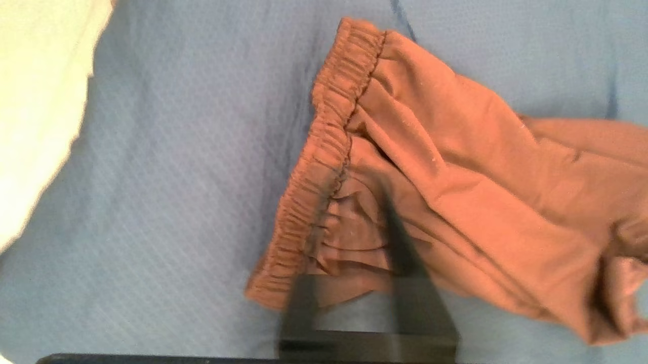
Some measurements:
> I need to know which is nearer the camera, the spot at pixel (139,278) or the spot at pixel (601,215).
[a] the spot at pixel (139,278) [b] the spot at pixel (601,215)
[a]
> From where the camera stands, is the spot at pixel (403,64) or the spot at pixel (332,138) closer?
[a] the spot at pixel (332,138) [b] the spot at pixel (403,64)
[a]
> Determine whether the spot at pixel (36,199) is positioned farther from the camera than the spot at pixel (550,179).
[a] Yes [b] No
[b]
